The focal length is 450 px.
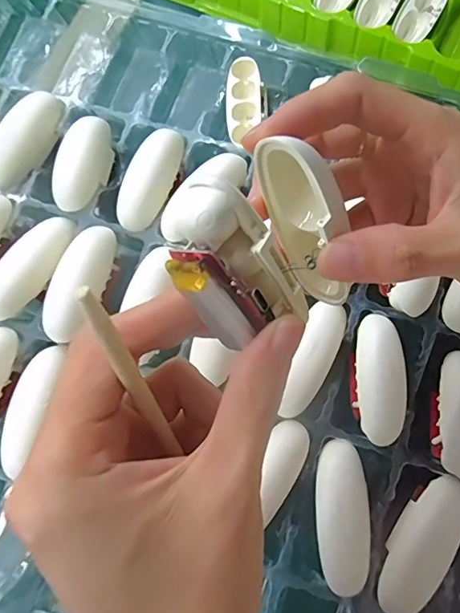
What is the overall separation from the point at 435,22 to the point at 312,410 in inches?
10.68

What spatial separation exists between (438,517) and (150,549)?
0.569 ft

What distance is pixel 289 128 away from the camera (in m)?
0.126

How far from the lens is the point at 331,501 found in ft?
0.784

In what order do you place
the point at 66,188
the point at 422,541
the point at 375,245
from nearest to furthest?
the point at 375,245, the point at 422,541, the point at 66,188

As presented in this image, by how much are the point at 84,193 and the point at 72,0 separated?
145 mm

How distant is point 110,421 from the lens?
138 mm

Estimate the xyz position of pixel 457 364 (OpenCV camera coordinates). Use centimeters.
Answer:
(13.1, 3.3, 24.4)

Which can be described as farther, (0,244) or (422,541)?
(0,244)

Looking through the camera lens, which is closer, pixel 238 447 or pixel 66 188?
pixel 238 447

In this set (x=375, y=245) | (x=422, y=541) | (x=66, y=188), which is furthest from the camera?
(x=66, y=188)

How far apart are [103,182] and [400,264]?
233mm

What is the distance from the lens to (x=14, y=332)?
0.989 ft

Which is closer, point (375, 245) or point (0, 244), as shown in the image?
point (375, 245)

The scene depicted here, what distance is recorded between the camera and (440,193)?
137 mm

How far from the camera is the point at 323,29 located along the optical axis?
285 mm

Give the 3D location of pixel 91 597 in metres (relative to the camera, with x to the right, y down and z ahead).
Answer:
(-0.029, 0.067, 0.133)

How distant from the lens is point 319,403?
25.5 centimetres

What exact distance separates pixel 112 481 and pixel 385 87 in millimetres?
136

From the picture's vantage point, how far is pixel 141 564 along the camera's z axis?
131 mm

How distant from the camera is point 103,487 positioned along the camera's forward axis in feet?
0.431

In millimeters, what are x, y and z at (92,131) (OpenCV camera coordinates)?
(-84, -117, 304)

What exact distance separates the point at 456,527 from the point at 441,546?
0.038 ft
